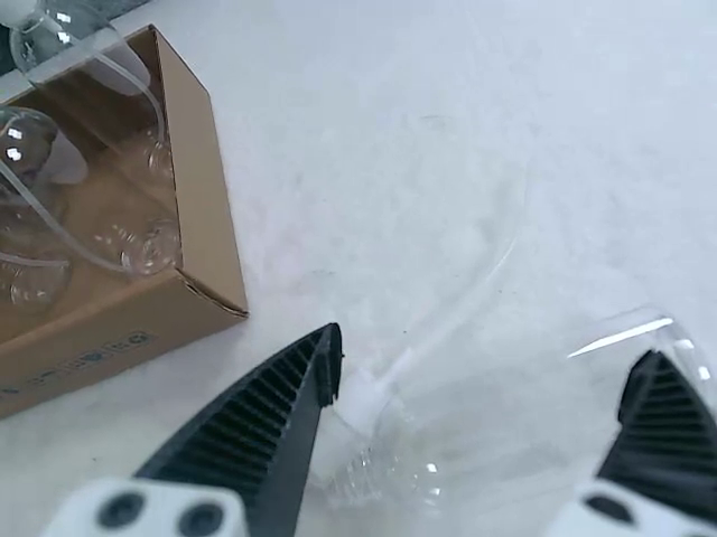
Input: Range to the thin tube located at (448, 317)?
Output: About 20.7 centimetres.
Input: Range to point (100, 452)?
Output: About 22.6 centimetres.
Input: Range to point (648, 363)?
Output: About 11.0 centimetres.
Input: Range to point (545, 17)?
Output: About 25.8 centimetres.
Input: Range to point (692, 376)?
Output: About 17.4 centimetres.
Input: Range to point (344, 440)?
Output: About 19.8 centimetres.
